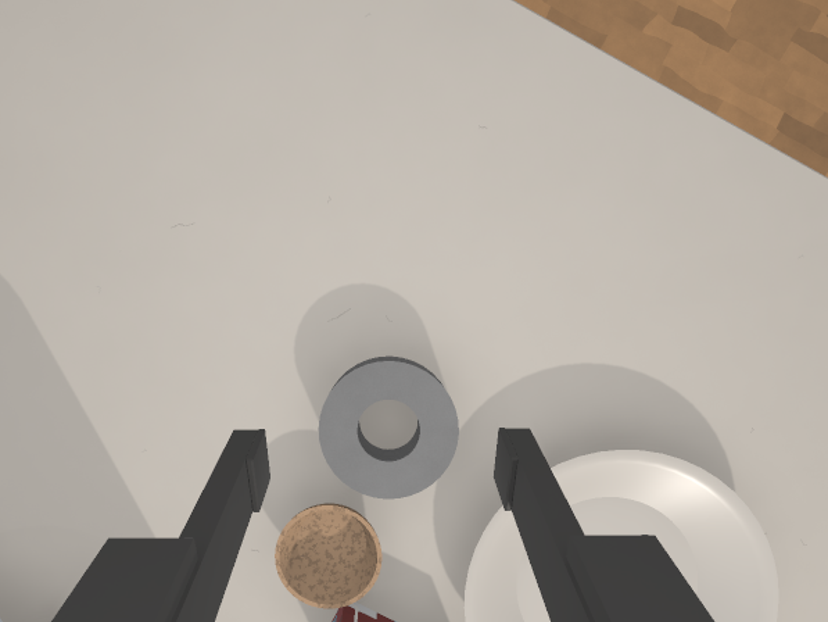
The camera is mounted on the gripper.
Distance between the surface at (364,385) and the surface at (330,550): 98mm
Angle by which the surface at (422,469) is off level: 0°
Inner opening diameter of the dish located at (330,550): 51mm
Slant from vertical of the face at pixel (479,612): 61°
